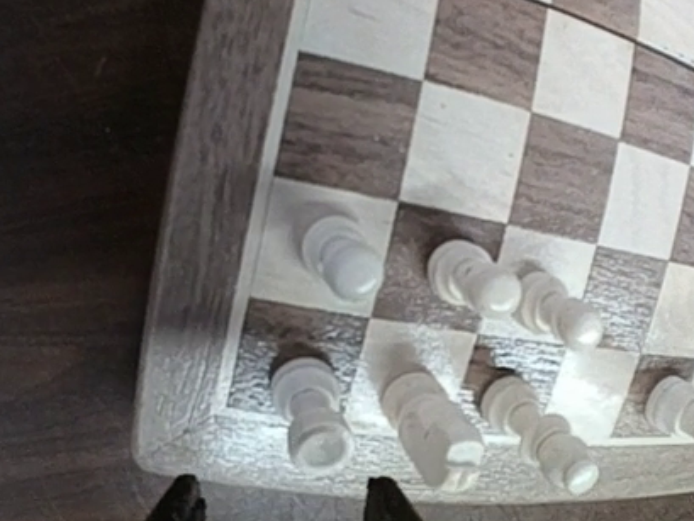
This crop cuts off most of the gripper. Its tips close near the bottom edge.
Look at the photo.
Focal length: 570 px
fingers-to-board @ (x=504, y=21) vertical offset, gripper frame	7.5 cm up.
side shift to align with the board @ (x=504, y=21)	5.5 cm to the right.
